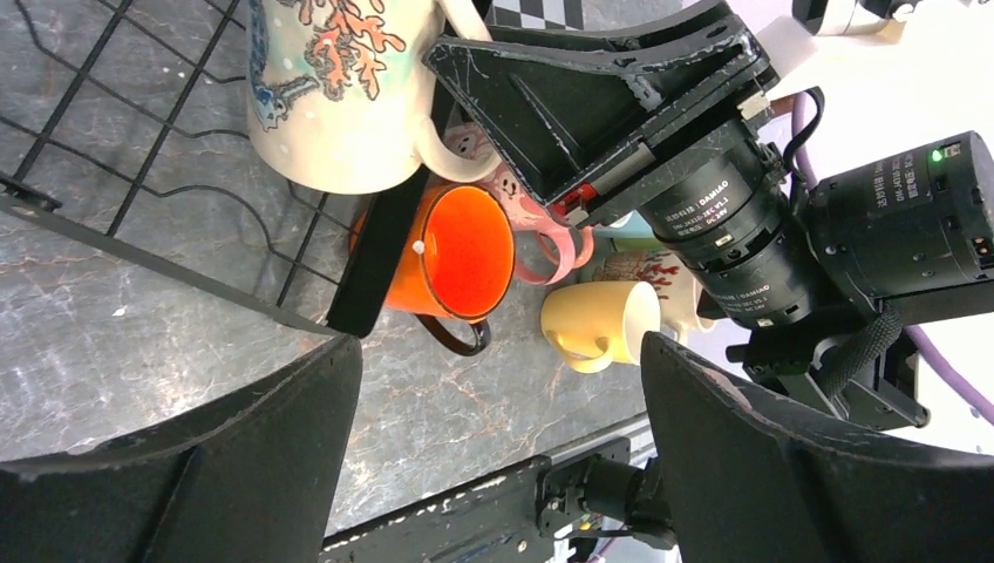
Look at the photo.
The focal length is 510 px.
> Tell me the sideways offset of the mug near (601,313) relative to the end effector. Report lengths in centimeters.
Around 9.4 cm right.
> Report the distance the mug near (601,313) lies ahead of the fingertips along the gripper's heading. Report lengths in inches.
About 7.9 in, forward only.
